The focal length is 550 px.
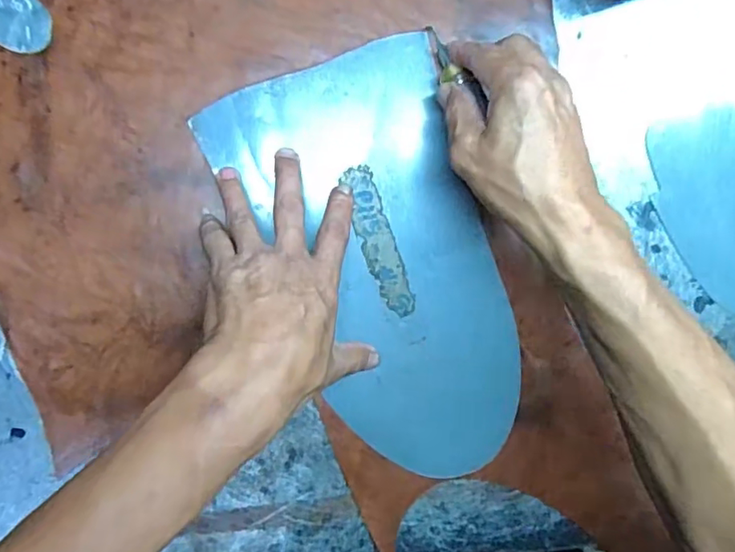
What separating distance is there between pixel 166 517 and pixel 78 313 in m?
0.188

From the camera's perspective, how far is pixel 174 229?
37.7 cm

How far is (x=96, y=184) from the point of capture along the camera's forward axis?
0.367 meters

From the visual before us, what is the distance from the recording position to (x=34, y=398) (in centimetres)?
37.5

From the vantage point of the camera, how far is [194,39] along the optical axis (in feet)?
1.200

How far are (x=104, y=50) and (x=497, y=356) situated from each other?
1.116 ft

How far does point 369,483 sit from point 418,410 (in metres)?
0.065

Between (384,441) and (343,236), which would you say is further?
(384,441)

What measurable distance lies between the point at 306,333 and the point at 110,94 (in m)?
0.212

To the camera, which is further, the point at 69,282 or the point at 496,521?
the point at 496,521

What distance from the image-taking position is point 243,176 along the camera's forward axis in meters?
0.376

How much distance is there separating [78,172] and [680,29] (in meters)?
0.431

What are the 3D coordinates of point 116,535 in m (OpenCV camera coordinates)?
(-0.107, 0.110, 0.235)

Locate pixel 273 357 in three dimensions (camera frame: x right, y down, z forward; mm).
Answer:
(-48, 41, 280)

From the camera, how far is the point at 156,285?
0.378 metres

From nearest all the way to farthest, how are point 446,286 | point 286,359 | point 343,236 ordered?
point 286,359 → point 343,236 → point 446,286

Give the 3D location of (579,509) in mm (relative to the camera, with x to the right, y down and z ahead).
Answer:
(162, 179, 422)

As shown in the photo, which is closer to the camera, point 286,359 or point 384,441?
point 286,359

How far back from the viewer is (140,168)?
0.372 m

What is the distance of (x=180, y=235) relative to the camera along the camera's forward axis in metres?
0.378

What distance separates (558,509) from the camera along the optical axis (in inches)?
16.55

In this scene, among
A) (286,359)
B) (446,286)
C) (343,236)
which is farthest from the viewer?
(446,286)

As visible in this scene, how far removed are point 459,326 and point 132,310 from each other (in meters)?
0.229
